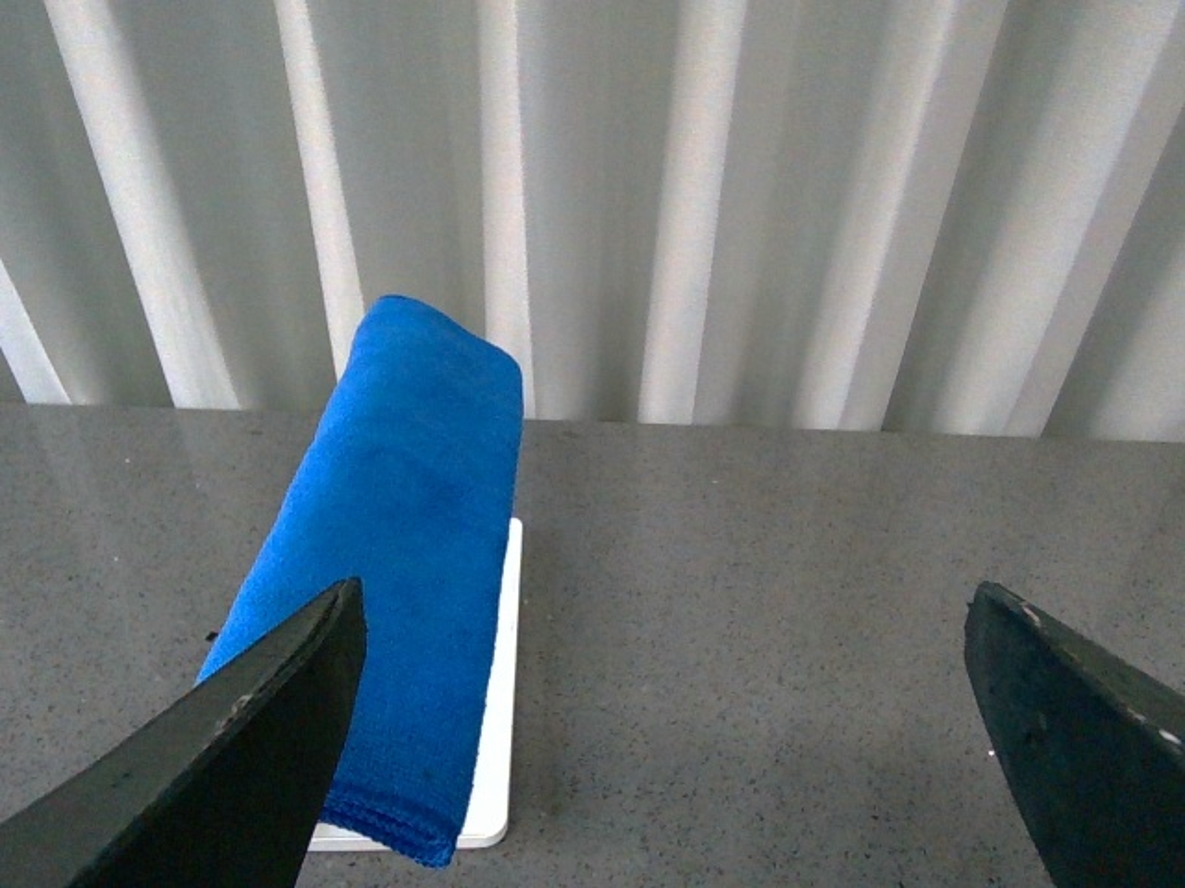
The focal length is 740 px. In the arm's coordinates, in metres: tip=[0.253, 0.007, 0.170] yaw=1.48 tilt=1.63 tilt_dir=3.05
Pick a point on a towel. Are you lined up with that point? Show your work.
Towel: pixel (399, 554)
Where the gripper would land, going straight down: below the picture
Error right in the picture ≈ -0.079 m
Error up in the picture ≈ 0.157 m
Picture right, in the arm's axes = (cos(yaw), sin(yaw)) = (cos(1.48), sin(1.48)) = (0.091, 0.996)
Picture up, in the arm's axes = (-sin(yaw), cos(yaw)) = (-0.996, 0.091)
Move = error right × picture right + error up × picture up = -0.079 × (0.091, 0.996) + 0.157 × (-0.996, 0.091) = (-0.164, -0.064) m
New position = tip + move = (0.253, 0.007) + (-0.164, -0.064) = (0.089, -0.057) m
Distance to move = √((-0.164)² + (-0.064)²) = 0.176 m
Lined up (within 0.02 m)? 0.176 ≥ 0.02, so no
